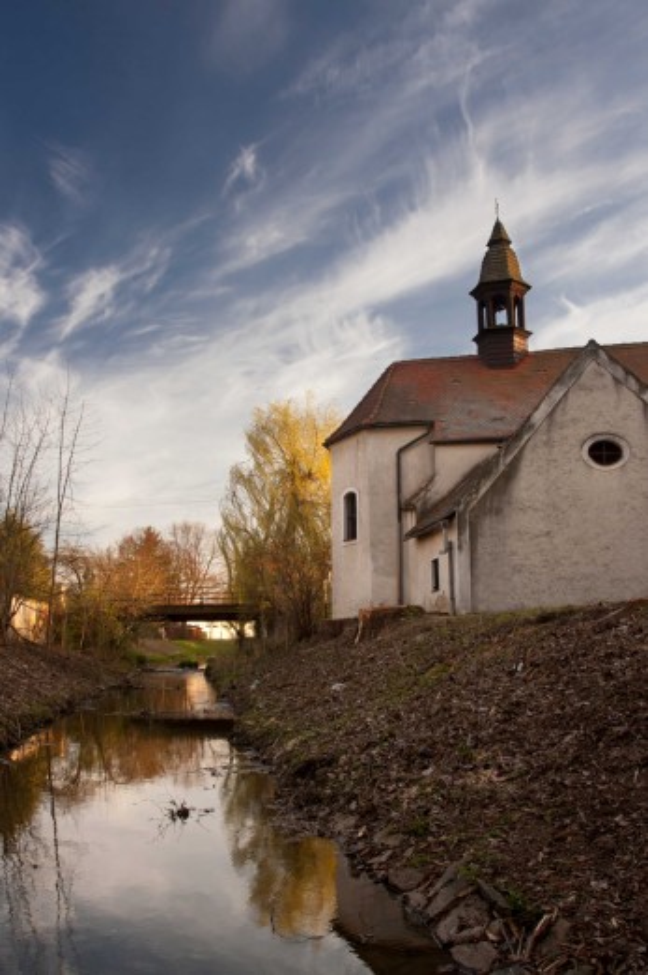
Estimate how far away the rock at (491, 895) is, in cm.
619.5
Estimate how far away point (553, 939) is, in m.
5.602
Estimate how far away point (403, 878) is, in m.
7.398
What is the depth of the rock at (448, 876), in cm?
684.4
